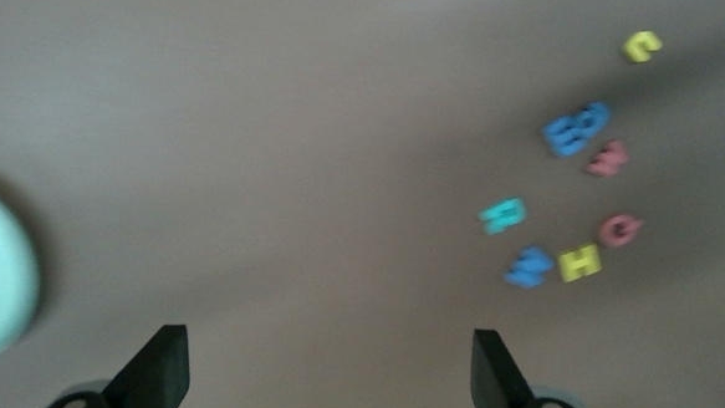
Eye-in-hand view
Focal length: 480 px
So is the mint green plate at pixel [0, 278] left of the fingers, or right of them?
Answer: It's left for the mint green plate.
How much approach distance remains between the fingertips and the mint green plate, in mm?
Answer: 280 mm.
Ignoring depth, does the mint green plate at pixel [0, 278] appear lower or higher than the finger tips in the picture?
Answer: In the picture, the mint green plate at pixel [0, 278] appears higher than the finger tips.
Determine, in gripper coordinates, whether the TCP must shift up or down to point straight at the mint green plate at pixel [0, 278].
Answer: Shift down.
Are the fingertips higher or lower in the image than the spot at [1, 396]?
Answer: In the image, the fingertips appear higher than the spot at [1, 396].
